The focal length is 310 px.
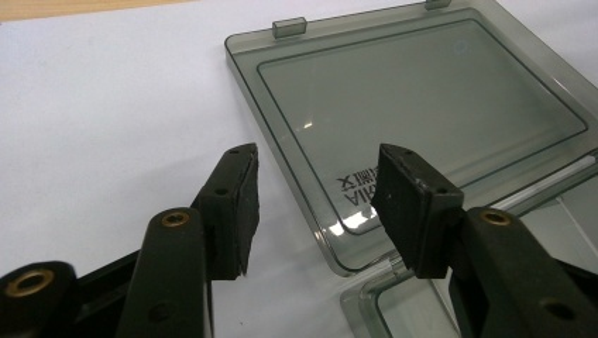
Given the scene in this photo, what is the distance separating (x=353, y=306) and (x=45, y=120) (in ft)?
0.529

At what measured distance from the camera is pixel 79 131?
139 millimetres

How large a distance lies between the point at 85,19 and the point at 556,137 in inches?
11.60

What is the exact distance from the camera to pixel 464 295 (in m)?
0.071

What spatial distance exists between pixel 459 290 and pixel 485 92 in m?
0.177

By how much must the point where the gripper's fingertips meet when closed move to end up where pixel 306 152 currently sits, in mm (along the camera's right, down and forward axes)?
(-6, -10, 48)

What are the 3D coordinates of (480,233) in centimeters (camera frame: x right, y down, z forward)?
(4.0, 1.4, 6.7)

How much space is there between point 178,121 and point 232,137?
0.089ft

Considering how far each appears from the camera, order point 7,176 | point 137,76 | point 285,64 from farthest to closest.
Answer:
point 285,64 > point 137,76 > point 7,176

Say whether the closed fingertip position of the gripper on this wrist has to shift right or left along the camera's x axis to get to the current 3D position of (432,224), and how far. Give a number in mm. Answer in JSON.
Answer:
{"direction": "right", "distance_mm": 25}

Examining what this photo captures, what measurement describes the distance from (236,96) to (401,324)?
137mm

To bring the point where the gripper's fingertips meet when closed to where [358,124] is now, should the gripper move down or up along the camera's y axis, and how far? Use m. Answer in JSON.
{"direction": "up", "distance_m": 0.027}

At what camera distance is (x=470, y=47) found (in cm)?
21.8

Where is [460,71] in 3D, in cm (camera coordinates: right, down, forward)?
(11.0, -6.7, 20.7)

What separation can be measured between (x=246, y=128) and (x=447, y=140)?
0.118 meters

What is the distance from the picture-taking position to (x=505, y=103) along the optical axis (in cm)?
20.4

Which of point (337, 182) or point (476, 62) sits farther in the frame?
point (476, 62)

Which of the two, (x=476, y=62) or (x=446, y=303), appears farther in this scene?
(x=476, y=62)

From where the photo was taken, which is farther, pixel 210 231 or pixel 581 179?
pixel 581 179

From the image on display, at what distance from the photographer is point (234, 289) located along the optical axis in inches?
5.05

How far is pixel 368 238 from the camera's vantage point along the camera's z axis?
0.148 meters

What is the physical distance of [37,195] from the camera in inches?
4.94

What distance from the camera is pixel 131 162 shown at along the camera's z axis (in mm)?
139

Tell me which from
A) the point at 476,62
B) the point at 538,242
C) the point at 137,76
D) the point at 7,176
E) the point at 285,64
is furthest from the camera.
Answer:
the point at 476,62

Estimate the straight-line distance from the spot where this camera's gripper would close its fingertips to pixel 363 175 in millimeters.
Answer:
55

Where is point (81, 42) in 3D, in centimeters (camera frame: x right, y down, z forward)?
(-11.1, -6.5, 15.5)

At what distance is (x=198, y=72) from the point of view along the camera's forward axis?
0.164 m
